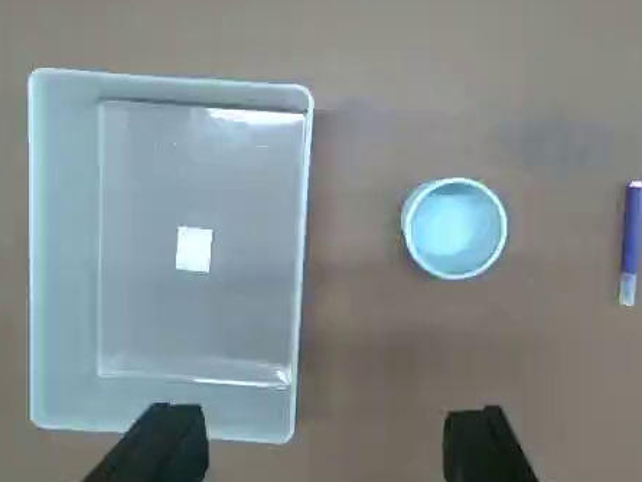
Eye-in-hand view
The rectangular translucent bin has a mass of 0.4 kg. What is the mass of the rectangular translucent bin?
The mass of the bin is 0.4 kg.
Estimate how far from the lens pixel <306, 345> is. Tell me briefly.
0.61 meters or so.
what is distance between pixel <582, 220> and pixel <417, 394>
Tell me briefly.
Roughly 0.26 meters in a straight line.
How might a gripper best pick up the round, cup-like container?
Grasp it gently by its rim.
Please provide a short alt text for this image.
An overhead view shows a translucent rectangular bin, a round light blue container and a marker-like object on a brown surface.
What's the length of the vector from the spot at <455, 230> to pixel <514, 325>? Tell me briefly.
Estimated: 0.12 meters.
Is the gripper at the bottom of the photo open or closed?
The gripper is open.
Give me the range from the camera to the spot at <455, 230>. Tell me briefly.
0.57 meters from the camera.
